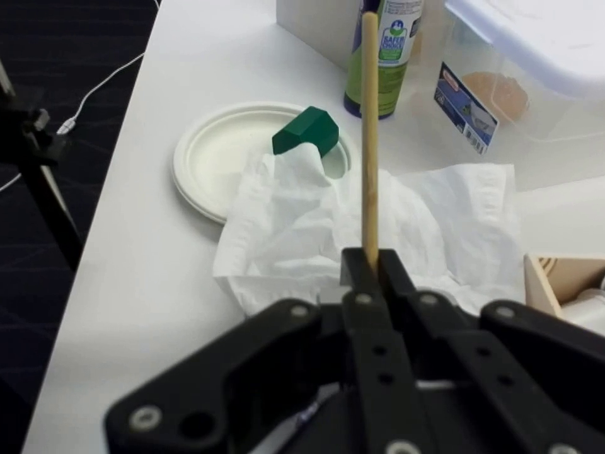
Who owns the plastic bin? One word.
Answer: Unknown
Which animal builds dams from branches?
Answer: The beaver
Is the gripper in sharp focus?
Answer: No, the black gripper in the foreground looks somewhat blurry.
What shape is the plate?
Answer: The plate is round.
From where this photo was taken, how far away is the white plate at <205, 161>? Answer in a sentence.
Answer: Measured from the camera, the white plate at <205, 161> is 37.5 cm away.
